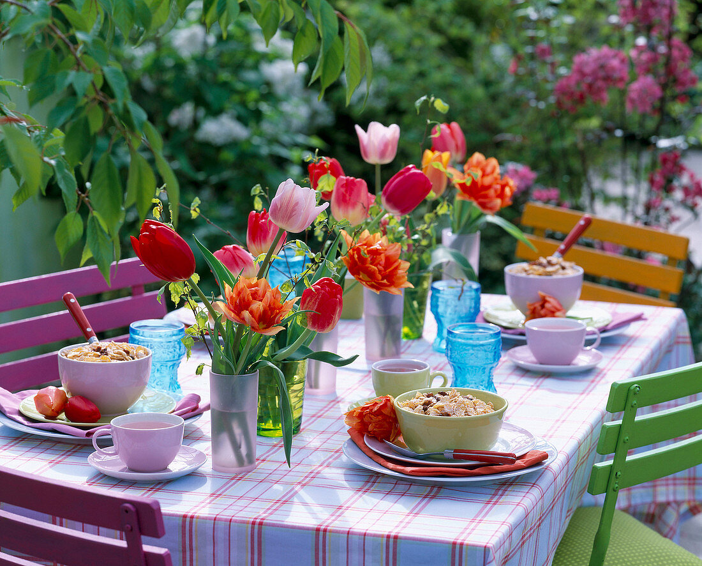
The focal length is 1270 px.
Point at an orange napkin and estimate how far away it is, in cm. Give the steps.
Location: (448, 472)
Endpoints: (357, 445), (545, 459)
Size in pixels = √((545 - 357)² + (459 - 445)²) = 189 px
Physical size ≈ 23.5 cm
Depth = focal length · physical size / size in pixels = 1270 · 23.5 / 189 = 157.9 cm
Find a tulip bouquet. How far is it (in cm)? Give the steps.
Location: (251, 295)
Endpoints: (156, 209), (336, 365)
Size in pixels = √((336 - 156)² + (365 - 209)²) = 238 px
Physical size ≈ 29.8 cm
Depth = focal length · physical size / size in pixels = 1270 · 29.8 / 238 = 159.0 cm
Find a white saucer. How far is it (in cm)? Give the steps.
Location: (501, 445)
Endpoints: (367, 446), (535, 441)
Size in pixels = √((535 - 367)² + (446 - 441)²) = 168 px
Physical size ≈ 22.0 cm
Depth = focal length · physical size / size in pixels = 1270 · 22.0 / 168 = 166.3 cm
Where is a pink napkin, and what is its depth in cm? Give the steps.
Location: (610, 326)
Endpoints: (475, 321), (645, 318)
Size in pixels = √((645 - 475)² + (321 - 318)²) = 170 px
Physical size ≈ 30.4 cm
Depth = focal length · physical size / size in pixels = 1270 · 30.4 / 170 = 227.1 cm
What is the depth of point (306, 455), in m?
1.680
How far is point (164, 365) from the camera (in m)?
1.929
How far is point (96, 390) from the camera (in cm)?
173.7
